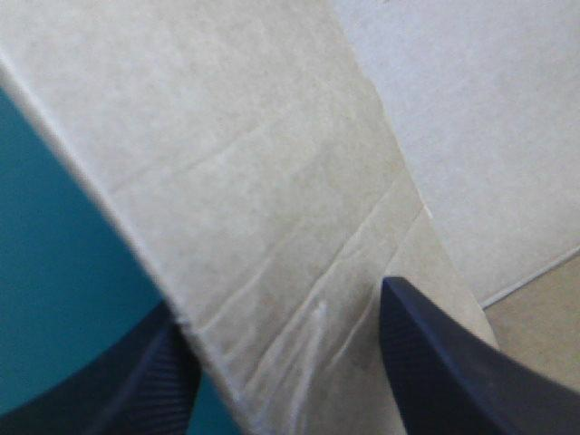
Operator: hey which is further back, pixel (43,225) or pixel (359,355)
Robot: Comparing pixel (359,355) and pixel (43,225), the more distant object is pixel (43,225).
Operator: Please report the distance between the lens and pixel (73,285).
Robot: Pixel (73,285) has a depth from the camera of 18.9cm.
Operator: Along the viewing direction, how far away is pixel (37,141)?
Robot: The picture puts pixel (37,141) at a depth of 17.7cm.
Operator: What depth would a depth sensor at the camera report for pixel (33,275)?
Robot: Along the camera's viewing axis, pixel (33,275) is 18.7cm out.
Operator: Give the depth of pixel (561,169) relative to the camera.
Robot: The distance between the lens and pixel (561,169) is 18.0cm.
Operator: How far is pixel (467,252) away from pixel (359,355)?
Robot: The direct distance between pixel (467,252) and pixel (359,355) works out to 8.9cm.
